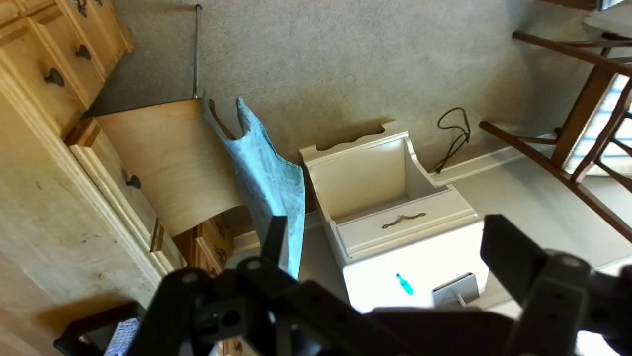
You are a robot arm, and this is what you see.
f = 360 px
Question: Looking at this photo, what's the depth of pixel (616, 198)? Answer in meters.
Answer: 1.321 meters or so.

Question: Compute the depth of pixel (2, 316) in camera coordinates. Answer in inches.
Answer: Roughly 27.2 inches.

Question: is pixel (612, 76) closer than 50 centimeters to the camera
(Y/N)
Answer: N

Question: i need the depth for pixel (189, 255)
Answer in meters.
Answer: Around 1.108 meters.

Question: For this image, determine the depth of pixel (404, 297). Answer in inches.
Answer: I'd say 44.1 inches.

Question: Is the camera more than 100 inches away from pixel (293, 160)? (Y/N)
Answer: N

